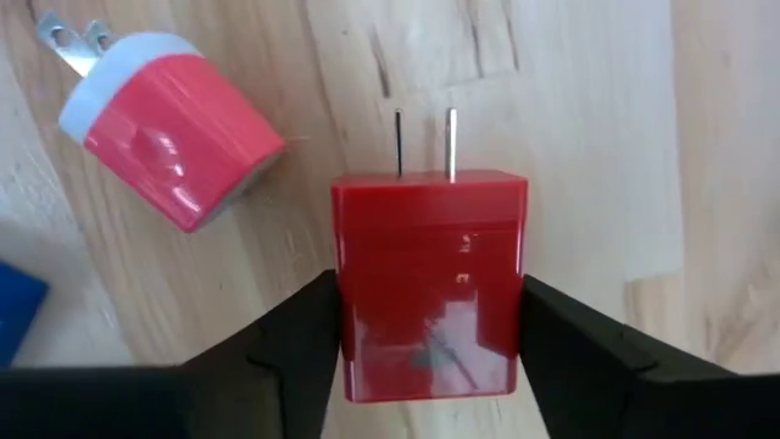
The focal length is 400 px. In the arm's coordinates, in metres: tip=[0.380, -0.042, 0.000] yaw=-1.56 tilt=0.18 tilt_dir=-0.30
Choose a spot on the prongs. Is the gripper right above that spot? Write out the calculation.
Prongs: at (451, 146)
Spot straight below the gripper: (429, 288)
Offset right in the picture ≈ 0.007 m
Offset up in the picture ≈ 0.038 m
Picture right, in the arm's axes = (cos(yaw), sin(yaw)) = (cos(-1.56), sin(-1.56)) = (0.011, -1.000)
Picture up, in the arm's axes = (-sin(yaw), cos(yaw)) = (1.000, 0.011)
Move = offset right × picture right + offset up × picture up = 0.007 × (0.011, -1.000) + 0.038 × (1.000, 0.011) = (0.038, -0.007) m
New position = tip + move = (0.380, -0.042) + (0.038, -0.007) = (0.418, -0.049) m
Distance to move = √(0.038² + (-0.007)²) = 0.039 m
Lined up (within 0.02 m)? 0.039 ≥ 0.02, so no
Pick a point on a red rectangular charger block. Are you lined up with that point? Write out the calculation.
Red rectangular charger block: at (429, 274)
Spot straight below the gripper: (429, 288)
Offset right in the picture ≈ -0.003 m
Offset up in the picture ≈ 0.010 m
Picture right, in the arm's axes = (cos(yaw), sin(yaw)) = (cos(-1.56), sin(-1.56)) = (0.011, -1.000)
Picture up, in the arm's axes = (-sin(yaw), cos(yaw)) = (1.000, 0.011)
Move = offset right × picture right + offset up × picture up = -0.003 × (0.011, -1.000) + 0.010 × (1.000, 0.011) = (0.010, 0.003) m
New position = tip + move = (0.380, -0.042) + (0.010, 0.003) = (0.390, -0.039) m
Distance to move = √(0.010² + 0.003²) = 0.010 m
Lined up (within 0.02 m)? 0.010 < 0.02, so yes
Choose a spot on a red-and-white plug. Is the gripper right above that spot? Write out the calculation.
Red-and-white plug: at (165, 127)
Spot straight below the gripper: (429, 288)
Offset right in the picture ≈ -0.058 m
Offset up in the picture ≈ 0.043 m
Picture right, in the arm's axes = (cos(yaw), sin(yaw)) = (cos(-1.56), sin(-1.56)) = (0.011, -1.000)
Picture up, in the arm's axes = (-sin(yaw), cos(yaw)) = (1.000, 0.011)
Move = offset right × picture right + offset up × picture up = -0.058 × (0.011, -1.000) + 0.043 × (1.000, 0.011) = (0.042, 0.058) m
New position = tip + move = (0.380, -0.042) + (0.042, 0.058) = (0.422, 0.016) m
Distance to move = √(0.042² + 0.058²) = 0.072 m
Lined up (within 0.02 m)? 0.072 ≥ 0.02, so no
